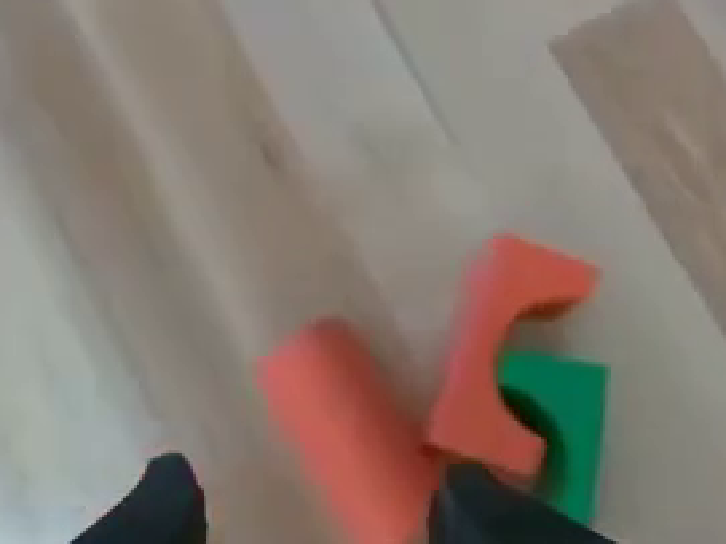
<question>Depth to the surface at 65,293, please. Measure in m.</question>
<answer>0.252 meters</answer>
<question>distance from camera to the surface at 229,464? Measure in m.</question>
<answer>0.246 meters</answer>
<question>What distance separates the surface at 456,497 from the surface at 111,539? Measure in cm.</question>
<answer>3.8 centimeters</answer>
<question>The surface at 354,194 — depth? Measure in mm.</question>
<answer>274 millimeters</answer>
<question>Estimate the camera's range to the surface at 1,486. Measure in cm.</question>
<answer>23.5 centimeters</answer>
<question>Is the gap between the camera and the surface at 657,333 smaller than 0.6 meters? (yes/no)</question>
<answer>yes</answer>
